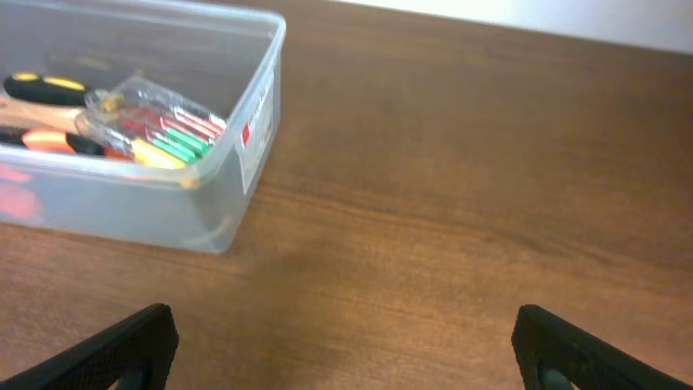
the container located at (200, 48) L/R of the jaws: left
wrist-cam vertical offset from the gripper's centerline to the container located at (200, 48): 6.0 centimeters up
gripper advance to level with the container located at (200, 48): 27.4 centimeters
